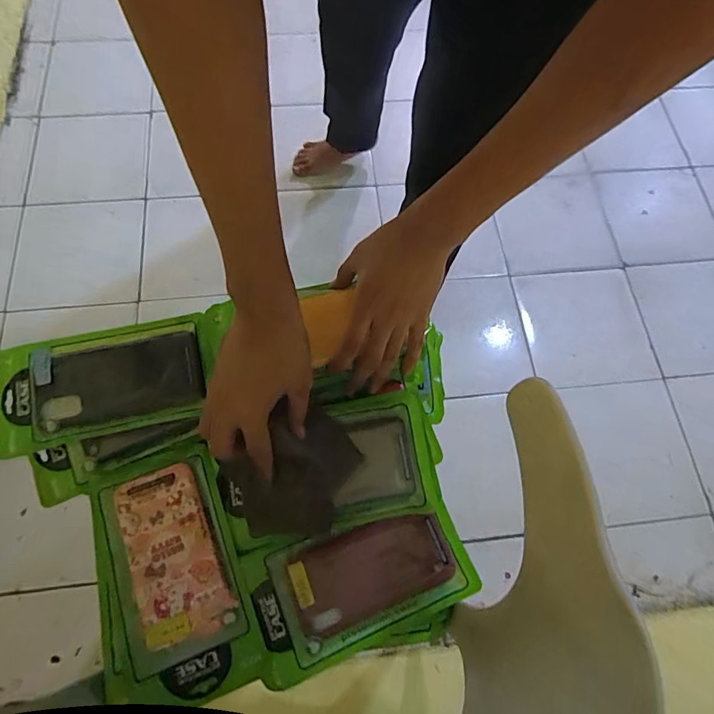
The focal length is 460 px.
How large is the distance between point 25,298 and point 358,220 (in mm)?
807

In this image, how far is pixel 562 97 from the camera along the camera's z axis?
30.2 cm

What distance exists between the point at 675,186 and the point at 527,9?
3.400 ft

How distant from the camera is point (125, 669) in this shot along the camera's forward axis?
38.5 cm

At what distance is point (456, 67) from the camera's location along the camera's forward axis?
1.675 feet

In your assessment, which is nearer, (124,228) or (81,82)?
(124,228)

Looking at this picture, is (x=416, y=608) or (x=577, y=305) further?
(x=577, y=305)

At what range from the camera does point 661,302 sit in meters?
1.110

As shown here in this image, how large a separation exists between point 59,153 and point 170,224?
14.58 inches

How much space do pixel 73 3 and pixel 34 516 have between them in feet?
4.748

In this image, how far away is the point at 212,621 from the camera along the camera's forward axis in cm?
39.6

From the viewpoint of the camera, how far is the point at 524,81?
485 mm

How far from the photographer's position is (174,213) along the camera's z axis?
113.8 cm

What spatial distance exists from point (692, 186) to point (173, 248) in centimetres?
137.3

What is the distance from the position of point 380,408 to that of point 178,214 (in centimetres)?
93.2

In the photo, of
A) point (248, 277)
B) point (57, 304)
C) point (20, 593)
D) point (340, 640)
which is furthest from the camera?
point (57, 304)

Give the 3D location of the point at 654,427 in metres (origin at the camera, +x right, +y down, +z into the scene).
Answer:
(0.680, 0.162, 1.040)

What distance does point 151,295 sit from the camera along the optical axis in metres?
1.068

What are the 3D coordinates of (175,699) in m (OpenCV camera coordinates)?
(-0.151, 0.283, 0.377)

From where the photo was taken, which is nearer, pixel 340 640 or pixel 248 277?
pixel 248 277

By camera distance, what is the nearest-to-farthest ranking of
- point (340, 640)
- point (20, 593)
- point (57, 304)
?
point (340, 640), point (20, 593), point (57, 304)

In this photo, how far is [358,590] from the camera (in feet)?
1.323

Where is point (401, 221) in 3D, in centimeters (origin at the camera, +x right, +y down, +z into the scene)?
(3.9, -11.9, 39.9)
